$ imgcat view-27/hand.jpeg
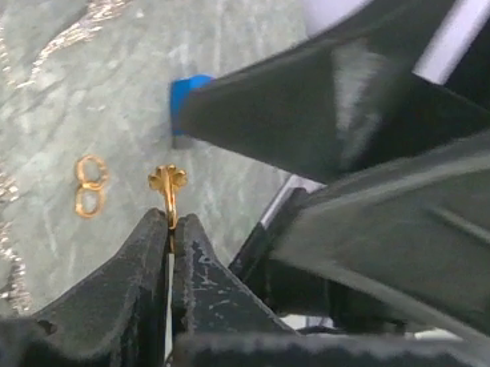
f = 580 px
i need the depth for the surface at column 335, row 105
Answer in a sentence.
I'd say 19.0cm.
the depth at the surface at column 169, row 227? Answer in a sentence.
The surface at column 169, row 227 sits about 13.1cm away.
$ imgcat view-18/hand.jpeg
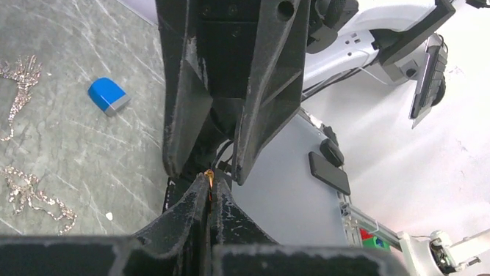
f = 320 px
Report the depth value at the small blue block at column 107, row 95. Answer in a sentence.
I'd say 45.5cm.
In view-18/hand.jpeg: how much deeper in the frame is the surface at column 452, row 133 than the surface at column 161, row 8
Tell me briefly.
115.1cm, approximately.
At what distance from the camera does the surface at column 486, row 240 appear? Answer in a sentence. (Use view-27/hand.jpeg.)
I'd estimate 13.8cm.
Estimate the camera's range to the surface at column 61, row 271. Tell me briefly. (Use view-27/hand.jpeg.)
32.3cm.
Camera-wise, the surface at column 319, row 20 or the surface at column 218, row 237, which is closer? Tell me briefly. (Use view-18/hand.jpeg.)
The surface at column 218, row 237, it seems.
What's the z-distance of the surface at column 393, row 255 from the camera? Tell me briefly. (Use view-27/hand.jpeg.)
Depth: 13.1cm.
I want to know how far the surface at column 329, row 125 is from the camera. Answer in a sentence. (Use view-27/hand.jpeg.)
Its depth is about 19.3cm.
